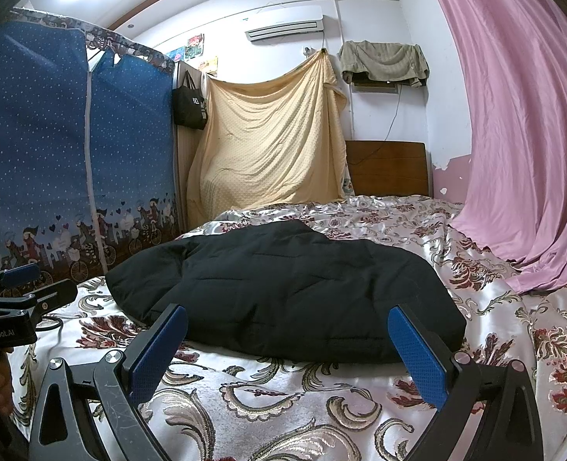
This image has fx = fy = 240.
Q: In this picture, how far from the camera is pixel (396,291)?
A: 11 inches
Q: Which is closer to the camera if you compare pixel (401,210) and pixel (347,91)?
A: Pixel (401,210)
Q: pixel (326,285) vs pixel (165,62), which is further away
A: Pixel (165,62)
Q: Depth to pixel (164,93), please.
A: 51 inches
Q: Compute the depth of pixel (357,305) in camera coordinates.
A: 10 inches
